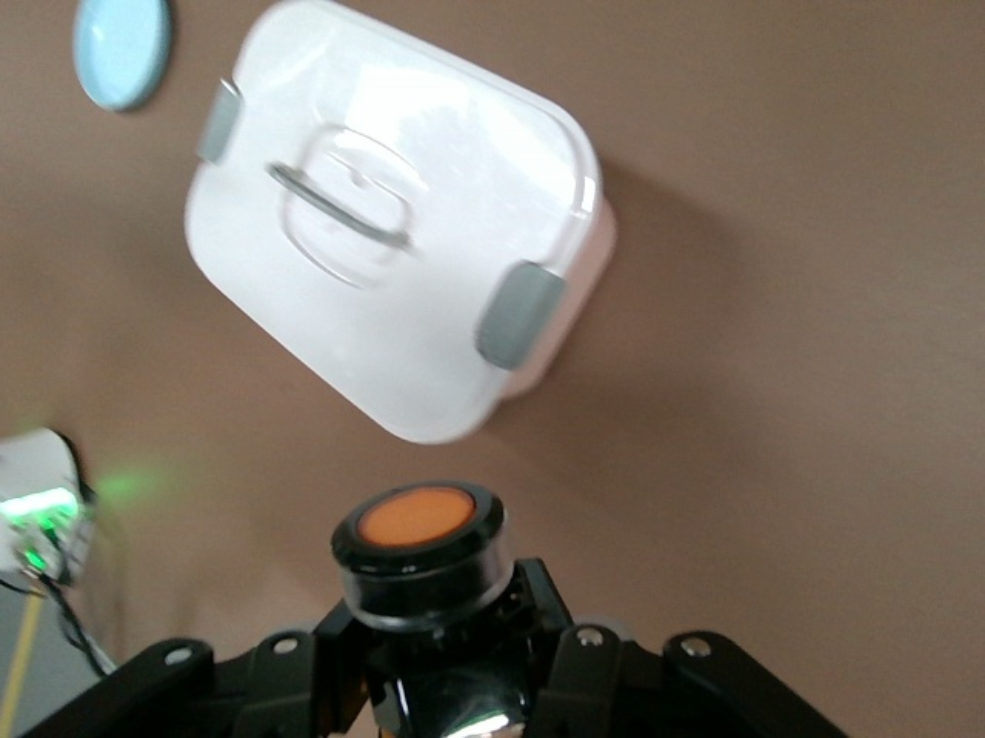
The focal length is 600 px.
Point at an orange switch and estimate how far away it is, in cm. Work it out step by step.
Pixel: (419, 538)
Endpoints: (363, 536), (471, 498)
Size in the image = √((471 - 363)² + (536 - 498)²) = 114 px
Actual size ≈ 2.4 cm
Distance = focal length · actual size / size in the image = 600 · 2.4 / 114 = 12.6 cm
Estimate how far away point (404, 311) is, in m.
0.402
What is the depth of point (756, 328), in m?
0.442
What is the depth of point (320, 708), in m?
0.089
